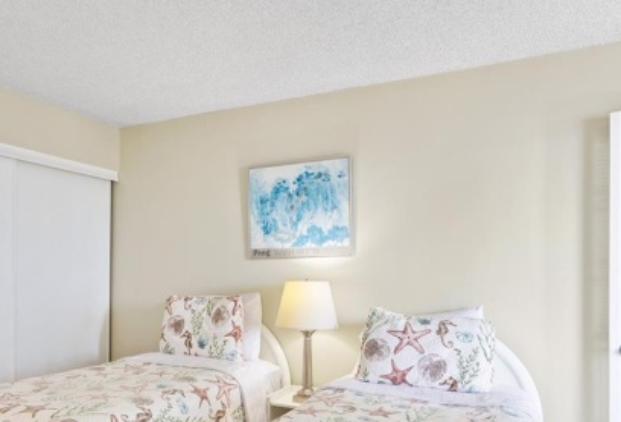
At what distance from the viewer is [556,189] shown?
10.1 ft

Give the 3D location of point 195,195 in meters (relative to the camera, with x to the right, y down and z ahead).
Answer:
(-0.90, -0.10, 3.84)

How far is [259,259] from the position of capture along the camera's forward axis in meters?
3.60

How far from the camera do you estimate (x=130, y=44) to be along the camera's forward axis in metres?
2.70

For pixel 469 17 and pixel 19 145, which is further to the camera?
pixel 19 145

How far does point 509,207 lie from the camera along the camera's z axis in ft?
10.3

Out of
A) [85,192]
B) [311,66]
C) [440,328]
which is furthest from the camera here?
[85,192]

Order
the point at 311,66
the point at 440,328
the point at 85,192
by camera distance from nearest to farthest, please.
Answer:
the point at 440,328 < the point at 311,66 < the point at 85,192

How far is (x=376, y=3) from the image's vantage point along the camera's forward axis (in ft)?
8.25

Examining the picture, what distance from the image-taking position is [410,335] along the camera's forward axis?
2614mm

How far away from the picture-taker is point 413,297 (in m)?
3.22

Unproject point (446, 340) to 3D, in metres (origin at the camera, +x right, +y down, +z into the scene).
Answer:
(0.63, 0.64, 2.57)

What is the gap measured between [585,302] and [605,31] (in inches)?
53.0

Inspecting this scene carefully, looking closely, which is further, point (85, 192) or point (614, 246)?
point (85, 192)

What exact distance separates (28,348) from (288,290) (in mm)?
1826

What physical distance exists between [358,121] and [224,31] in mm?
1174

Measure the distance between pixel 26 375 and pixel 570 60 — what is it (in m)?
3.75

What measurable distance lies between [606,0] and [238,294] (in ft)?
8.07

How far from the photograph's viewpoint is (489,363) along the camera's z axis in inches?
101

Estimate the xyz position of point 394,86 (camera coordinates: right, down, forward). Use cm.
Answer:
(47, -73, 346)

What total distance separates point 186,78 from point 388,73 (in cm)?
121

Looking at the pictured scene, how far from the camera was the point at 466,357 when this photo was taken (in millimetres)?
2521

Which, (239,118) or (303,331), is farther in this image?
(239,118)
